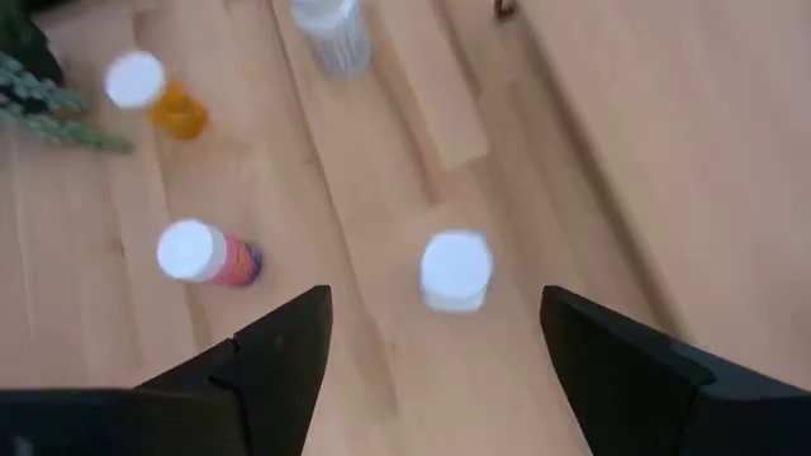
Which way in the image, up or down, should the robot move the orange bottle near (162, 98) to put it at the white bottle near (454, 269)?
down
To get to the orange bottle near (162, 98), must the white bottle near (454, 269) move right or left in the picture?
left
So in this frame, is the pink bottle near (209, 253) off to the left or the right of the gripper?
left
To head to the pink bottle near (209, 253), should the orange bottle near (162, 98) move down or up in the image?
down
